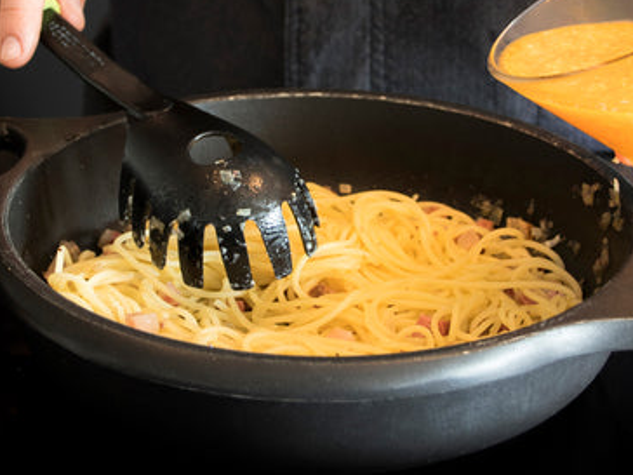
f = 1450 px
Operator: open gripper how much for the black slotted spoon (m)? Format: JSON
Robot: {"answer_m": 0.061}
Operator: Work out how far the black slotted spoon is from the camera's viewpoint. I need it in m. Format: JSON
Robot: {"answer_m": 0.602}
